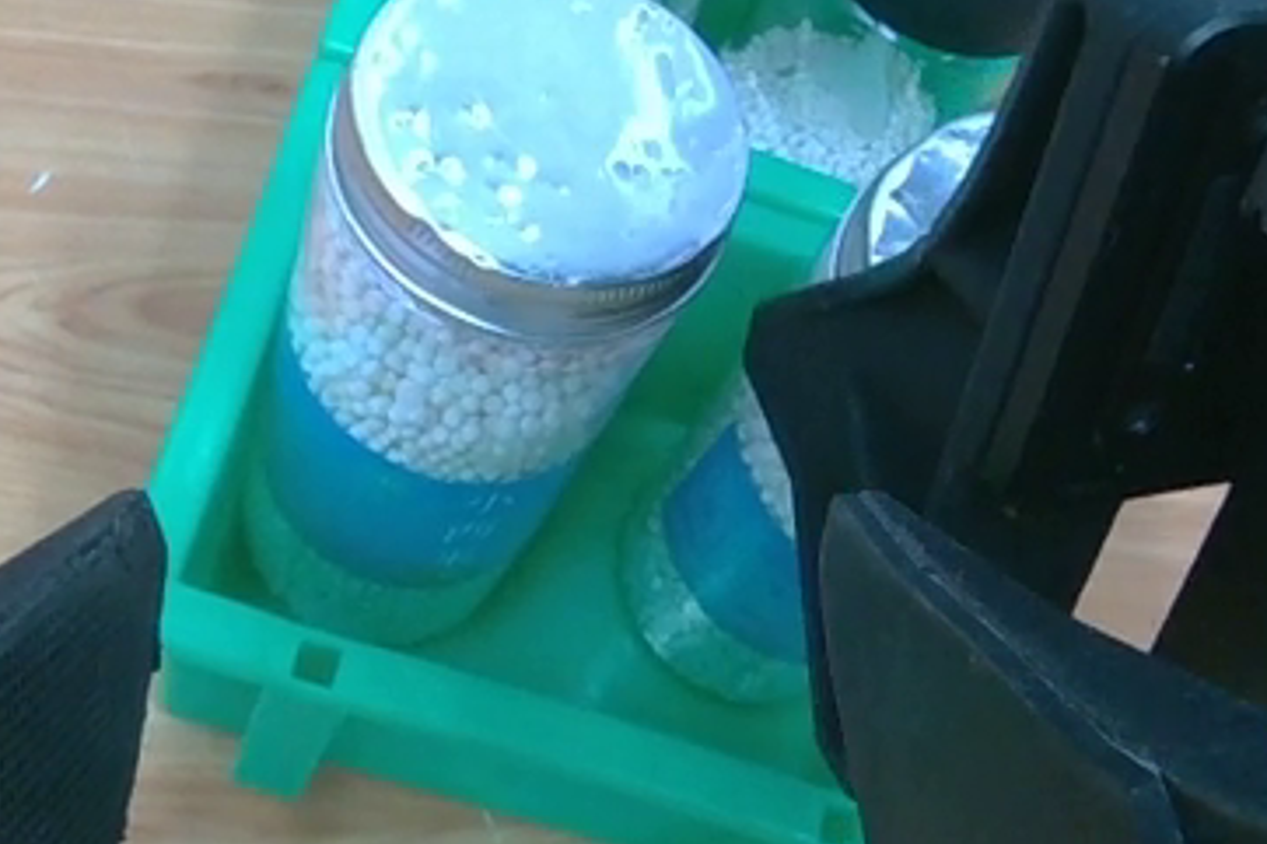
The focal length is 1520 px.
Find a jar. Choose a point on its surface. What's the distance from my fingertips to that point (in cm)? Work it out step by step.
Where the fingertips would meet: at (498, 516), depth: about 14.9 cm
Jar: at (537, 145), depth: about 20.1 cm
Forward = object depth - fingertip depth = 20.1 - 14.9 = 5.2 cm
Right of the fingertips: about 0.5 cm
Down from the fingertips: about -4.3 cm
Distance = sqrt(forward^2 + right^2 + down^2) = sqrt(5.2^2 + 0.5^2 + (-4.3)^2) = 6.8 cm
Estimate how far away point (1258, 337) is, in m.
0.128
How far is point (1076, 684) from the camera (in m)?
0.097
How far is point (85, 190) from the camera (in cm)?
35.8
